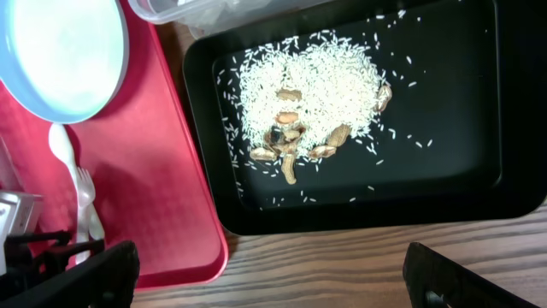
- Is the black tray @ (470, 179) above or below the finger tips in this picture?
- Above.
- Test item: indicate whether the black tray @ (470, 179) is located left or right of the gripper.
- Right!
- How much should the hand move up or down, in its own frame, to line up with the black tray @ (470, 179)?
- Down: 2.1 inches.
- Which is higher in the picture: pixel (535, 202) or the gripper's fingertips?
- Pixel (535, 202).
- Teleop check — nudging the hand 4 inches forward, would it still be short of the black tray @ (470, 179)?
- Yes.
